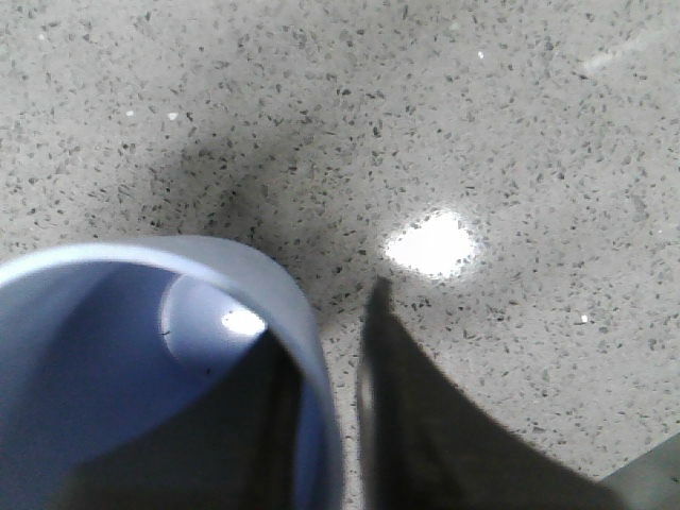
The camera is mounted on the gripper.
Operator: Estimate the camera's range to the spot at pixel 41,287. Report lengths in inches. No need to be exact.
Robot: 4 in
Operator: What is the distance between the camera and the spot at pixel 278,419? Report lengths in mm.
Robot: 81 mm
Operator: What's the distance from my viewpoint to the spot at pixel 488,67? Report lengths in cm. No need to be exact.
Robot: 19 cm
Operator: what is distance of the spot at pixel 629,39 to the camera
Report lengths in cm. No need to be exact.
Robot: 19 cm
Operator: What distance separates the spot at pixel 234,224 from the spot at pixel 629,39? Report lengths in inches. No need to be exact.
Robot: 6 in
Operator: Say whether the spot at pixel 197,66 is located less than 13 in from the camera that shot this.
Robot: yes
